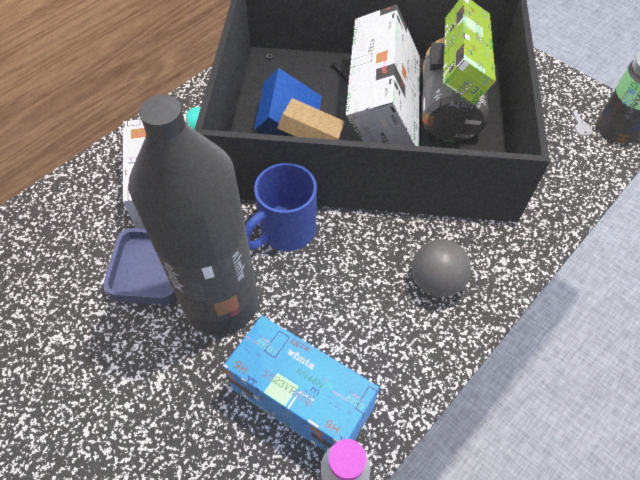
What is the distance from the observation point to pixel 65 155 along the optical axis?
0.935m

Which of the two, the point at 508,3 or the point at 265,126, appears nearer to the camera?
the point at 265,126

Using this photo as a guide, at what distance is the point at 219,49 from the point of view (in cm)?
73.5

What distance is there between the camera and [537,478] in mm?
1195

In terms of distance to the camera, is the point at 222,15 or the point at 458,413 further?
the point at 458,413

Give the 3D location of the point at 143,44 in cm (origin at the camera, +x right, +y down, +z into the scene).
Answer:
(-28.0, -31.0, 92.1)

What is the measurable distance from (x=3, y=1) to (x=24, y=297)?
36.7 centimetres

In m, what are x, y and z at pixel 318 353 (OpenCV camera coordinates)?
(-0.001, 0.112, 0.571)

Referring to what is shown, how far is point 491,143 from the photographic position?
80.8 centimetres

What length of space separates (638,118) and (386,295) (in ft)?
1.363

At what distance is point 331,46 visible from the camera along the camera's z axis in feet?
2.941

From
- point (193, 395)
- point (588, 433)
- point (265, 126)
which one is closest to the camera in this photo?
point (193, 395)

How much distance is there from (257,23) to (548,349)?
972 millimetres

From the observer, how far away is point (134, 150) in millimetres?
721

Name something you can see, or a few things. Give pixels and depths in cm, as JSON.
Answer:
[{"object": "mug", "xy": [284, 195], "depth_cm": 73.4}, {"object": "bottle", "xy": [345, 462], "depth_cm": 46.5}]

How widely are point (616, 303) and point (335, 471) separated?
118.1 cm

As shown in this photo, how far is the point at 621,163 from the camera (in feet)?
2.603

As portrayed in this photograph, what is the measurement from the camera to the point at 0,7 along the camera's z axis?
2.360ft
